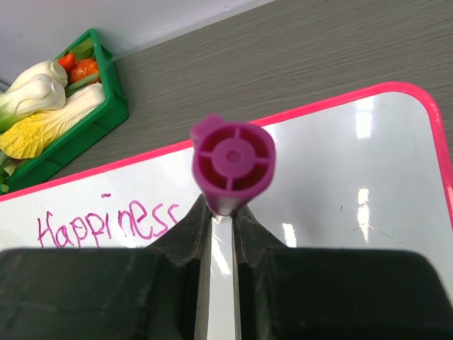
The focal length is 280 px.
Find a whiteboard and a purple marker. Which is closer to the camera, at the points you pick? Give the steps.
Whiteboard: at (362, 180), depth ≈ 16.7 cm
Purple marker: at (233, 166), depth ≈ 5.1 cm
Comparison: 5.1 < 16.7
Closer to the camera: purple marker
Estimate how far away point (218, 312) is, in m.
0.220
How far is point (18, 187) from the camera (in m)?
0.528
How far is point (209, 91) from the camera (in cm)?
45.5
